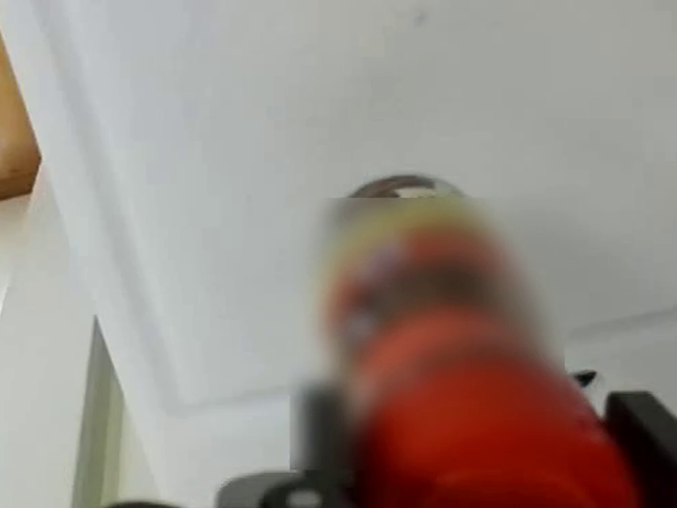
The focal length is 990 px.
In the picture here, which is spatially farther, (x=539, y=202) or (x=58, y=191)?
(x=539, y=202)

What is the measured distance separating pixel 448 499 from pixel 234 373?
22.7 centimetres

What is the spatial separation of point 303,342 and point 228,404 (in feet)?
0.128

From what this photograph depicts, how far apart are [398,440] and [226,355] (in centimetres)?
21.4

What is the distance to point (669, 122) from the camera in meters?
0.336

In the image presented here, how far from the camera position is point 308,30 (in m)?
0.304

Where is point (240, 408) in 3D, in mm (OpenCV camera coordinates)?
(-37, 58, 369)

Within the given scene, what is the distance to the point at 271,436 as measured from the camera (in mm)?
378

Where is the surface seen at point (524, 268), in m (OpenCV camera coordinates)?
(0.065, 0.006, 0.355)

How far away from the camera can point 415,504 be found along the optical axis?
0.142m

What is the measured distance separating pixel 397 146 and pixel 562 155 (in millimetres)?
55

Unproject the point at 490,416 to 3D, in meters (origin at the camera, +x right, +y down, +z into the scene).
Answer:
(0.022, 0.024, 0.146)

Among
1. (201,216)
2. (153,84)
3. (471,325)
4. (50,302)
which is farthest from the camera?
(50,302)

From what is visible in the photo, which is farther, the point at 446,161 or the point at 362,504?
the point at 446,161

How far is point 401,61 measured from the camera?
313 mm

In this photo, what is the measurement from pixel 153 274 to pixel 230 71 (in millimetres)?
75

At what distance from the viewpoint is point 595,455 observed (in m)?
0.145

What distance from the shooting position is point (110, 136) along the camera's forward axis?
0.312m

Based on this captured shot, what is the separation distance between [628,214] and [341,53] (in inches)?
4.61

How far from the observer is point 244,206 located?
0.329m

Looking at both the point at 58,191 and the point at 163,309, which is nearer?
the point at 58,191

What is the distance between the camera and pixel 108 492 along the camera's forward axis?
0.613 meters

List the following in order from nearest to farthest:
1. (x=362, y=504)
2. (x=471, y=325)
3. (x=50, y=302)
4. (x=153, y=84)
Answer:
(x=362, y=504) → (x=471, y=325) → (x=153, y=84) → (x=50, y=302)
